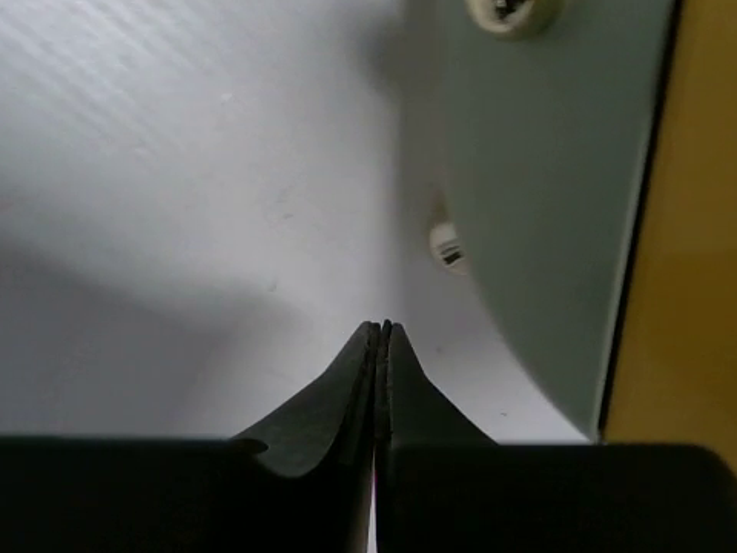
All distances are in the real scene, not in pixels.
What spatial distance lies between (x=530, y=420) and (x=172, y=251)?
0.659 ft

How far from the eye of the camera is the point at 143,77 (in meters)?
0.156

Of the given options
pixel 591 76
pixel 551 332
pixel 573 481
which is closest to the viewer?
pixel 573 481

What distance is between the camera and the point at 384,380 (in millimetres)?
108

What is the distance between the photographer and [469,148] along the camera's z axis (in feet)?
0.548

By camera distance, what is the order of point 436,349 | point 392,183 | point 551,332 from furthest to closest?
point 436,349, point 392,183, point 551,332

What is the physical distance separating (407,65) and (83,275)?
0.117m

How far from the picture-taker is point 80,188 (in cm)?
15.5

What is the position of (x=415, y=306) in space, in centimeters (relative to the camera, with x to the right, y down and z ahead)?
(1.8, 1.1, 23.1)

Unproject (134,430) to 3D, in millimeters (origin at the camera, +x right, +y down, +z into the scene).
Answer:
(-69, 46, 183)

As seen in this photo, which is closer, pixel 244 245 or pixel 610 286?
pixel 610 286

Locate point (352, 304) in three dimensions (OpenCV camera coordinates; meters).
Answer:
(-0.005, 0.010, 0.214)

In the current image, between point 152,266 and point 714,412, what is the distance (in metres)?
0.144

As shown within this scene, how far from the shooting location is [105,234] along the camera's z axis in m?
0.162

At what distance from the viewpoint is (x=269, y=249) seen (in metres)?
0.190

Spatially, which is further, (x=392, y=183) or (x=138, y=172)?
(x=392, y=183)

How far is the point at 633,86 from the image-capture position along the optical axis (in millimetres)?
122

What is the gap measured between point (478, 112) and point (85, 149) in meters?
0.101

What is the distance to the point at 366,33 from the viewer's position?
0.186 metres

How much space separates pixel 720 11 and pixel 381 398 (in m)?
0.092

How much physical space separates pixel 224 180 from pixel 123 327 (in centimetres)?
5.0

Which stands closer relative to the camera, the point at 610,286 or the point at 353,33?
the point at 610,286

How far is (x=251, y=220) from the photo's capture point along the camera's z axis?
183 millimetres
